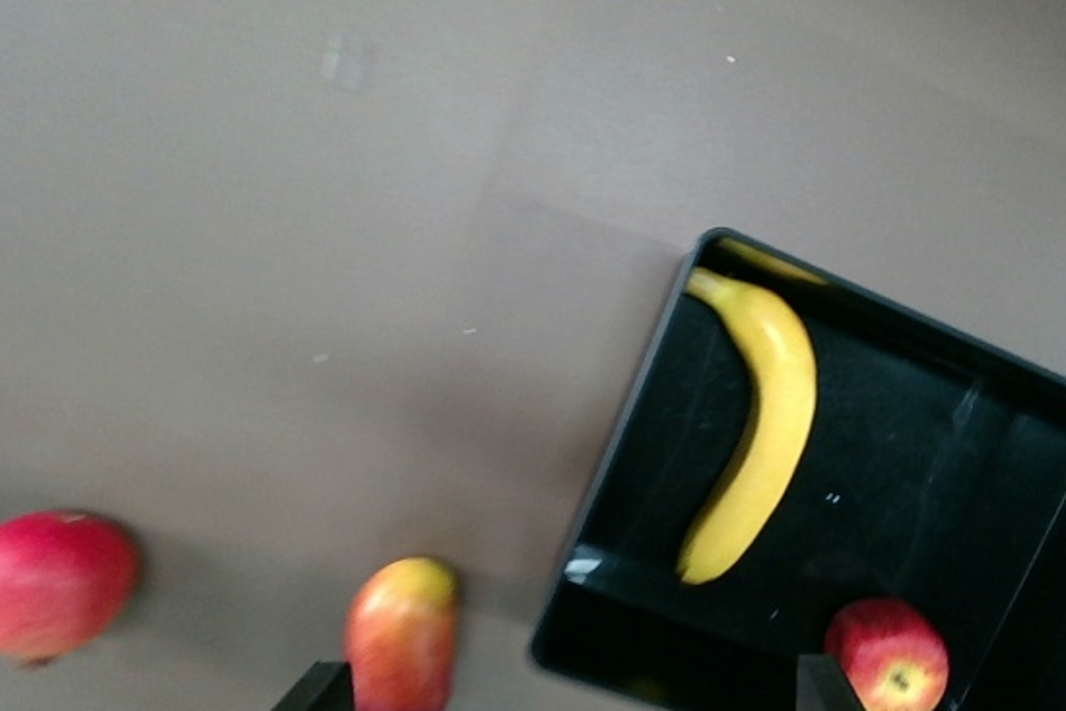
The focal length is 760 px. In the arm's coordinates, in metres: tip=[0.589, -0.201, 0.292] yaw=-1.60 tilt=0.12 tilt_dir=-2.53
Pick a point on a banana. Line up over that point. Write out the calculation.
Banana: at (766, 329)
Where the gripper would land: (574, 402)
Offset right in the picture ≈ 0.111 m
Offset up in the picture ≈ 0.045 m
Picture right, in the arm's axes = (cos(yaw), sin(yaw)) = (cos(-1.60), sin(-1.60)) = (-0.029, -1.000)
Picture up, in the arm's axes = (-sin(yaw), cos(yaw)) = (1.000, -0.029)
Move = offset right × picture right + offset up × picture up = 0.111 × (-0.029, -1.000) + 0.045 × (1.000, -0.029) = (0.042, -0.112) m
Target = tip + move = (0.589, -0.201) + (0.042, -0.112) = (0.631, -0.313) m
Distance to move = √(0.042² + (-0.112)²) = 0.120 m
Lined up before the move (within 0.02 m)? 0.120 ≥ 0.02, so no
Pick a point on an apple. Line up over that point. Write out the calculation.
Apple: at (890, 653)
Where the gripper would land: (574, 402)
Offset right in the picture ≈ 0.180 m
Offset up in the picture ≈ -0.145 m
Picture right, in the arm's axes = (cos(yaw), sin(yaw)) = (cos(-1.60), sin(-1.60)) = (-0.029, -1.000)
Picture up, in the arm's axes = (-sin(yaw), cos(yaw)) = (1.000, -0.029)
Move = offset right × picture right + offset up × picture up = 0.180 × (-0.029, -1.000) + (-0.145) × (1.000, -0.029) = (-0.150, -0.176) m
Target = tip + move = (0.589, -0.201) + (-0.150, -0.176) = (0.439, -0.377) m
Distance to move = √((-0.150)² + (-0.176)²) = 0.231 m
Lined up before the move (within 0.02 m)? 0.231 ≥ 0.02, so no
